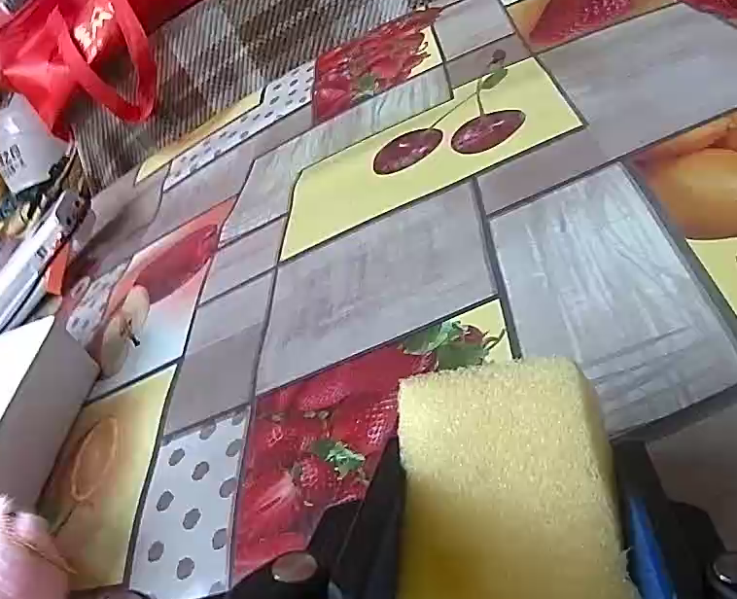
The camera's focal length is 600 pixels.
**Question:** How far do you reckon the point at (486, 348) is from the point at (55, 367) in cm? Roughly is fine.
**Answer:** around 24 centimetres

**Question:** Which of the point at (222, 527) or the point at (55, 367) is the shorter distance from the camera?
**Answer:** the point at (222, 527)

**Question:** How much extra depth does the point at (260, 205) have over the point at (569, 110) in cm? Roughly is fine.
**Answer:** around 10 centimetres

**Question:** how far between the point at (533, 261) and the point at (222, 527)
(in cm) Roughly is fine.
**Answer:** around 14 centimetres

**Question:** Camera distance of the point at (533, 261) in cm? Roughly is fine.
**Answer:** around 20 centimetres

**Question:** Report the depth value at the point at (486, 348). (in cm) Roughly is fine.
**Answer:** around 18 centimetres

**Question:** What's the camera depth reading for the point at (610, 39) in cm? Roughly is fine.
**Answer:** around 30 centimetres

